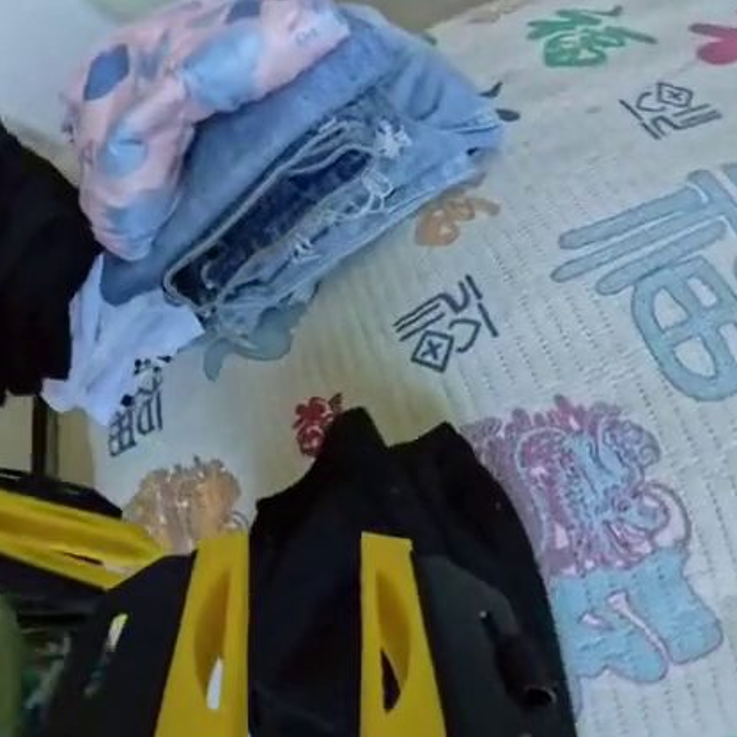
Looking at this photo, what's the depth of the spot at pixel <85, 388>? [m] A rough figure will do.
Approximately 0.45 m

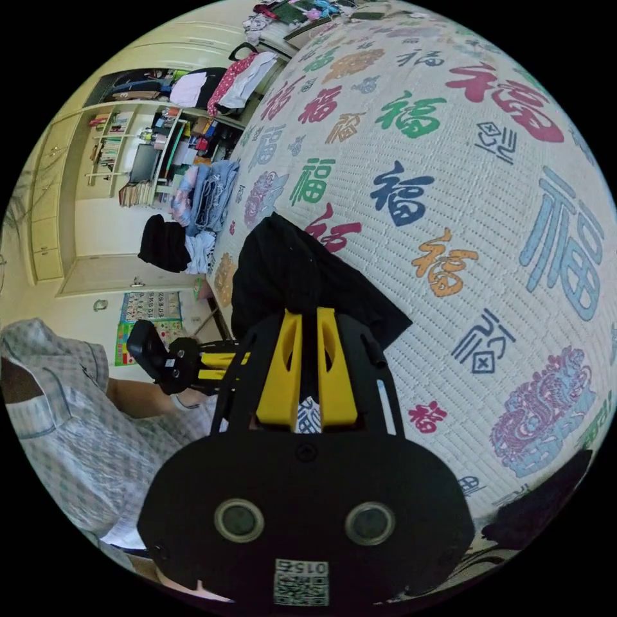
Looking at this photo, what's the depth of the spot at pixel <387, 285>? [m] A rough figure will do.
Approximately 0.20 m

